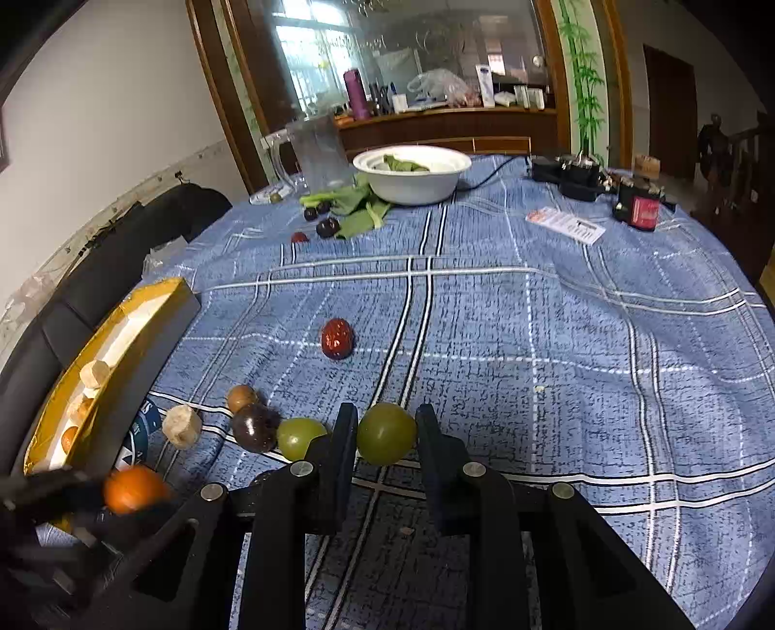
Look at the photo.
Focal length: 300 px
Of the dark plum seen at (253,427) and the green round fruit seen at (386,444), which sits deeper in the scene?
The dark plum.
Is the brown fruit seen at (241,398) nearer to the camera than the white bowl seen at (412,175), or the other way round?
The brown fruit.
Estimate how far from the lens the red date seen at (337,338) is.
7.4 in.
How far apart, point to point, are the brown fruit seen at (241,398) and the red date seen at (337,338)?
2.8 in.
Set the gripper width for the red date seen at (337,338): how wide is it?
0.9 in.
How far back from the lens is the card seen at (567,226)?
10.2 in.
